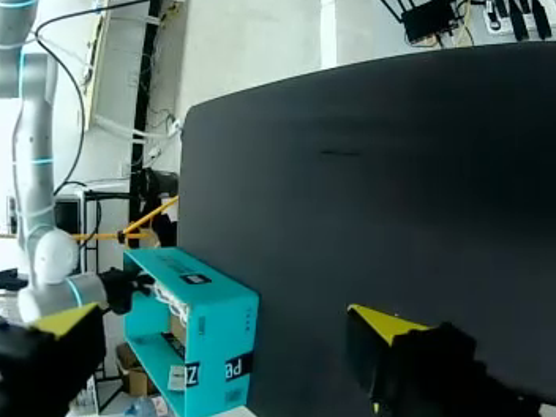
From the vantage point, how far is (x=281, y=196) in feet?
1.960

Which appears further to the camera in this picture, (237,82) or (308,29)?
(237,82)

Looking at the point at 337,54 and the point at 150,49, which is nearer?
the point at 337,54

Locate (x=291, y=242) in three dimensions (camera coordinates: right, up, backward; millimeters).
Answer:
(24, -59, -580)

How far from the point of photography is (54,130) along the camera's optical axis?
101.12 inches

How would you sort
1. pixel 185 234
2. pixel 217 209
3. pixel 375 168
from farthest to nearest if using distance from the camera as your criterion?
1. pixel 185 234
2. pixel 217 209
3. pixel 375 168

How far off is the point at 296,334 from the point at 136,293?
1.743 feet

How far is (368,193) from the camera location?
461 mm

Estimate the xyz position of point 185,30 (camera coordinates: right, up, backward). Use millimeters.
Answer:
(-779, 1601, -2602)

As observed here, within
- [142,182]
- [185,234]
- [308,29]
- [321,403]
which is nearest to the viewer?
[321,403]

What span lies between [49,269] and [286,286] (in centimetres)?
46.6

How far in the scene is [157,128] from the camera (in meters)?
2.976

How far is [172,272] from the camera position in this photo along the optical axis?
0.698 m

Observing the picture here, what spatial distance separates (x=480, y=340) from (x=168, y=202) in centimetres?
250.1

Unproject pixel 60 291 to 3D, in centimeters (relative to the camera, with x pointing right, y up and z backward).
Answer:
(-43.1, -17.6, -55.5)

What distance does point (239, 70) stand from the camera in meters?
2.016

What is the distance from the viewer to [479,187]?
0.340m

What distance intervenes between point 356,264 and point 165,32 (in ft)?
11.013

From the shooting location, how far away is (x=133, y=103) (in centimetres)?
313.8

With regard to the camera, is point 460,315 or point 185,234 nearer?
point 460,315

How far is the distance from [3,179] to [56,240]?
2.704m

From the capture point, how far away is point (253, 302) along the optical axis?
633 millimetres

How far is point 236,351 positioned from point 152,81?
10.586 ft
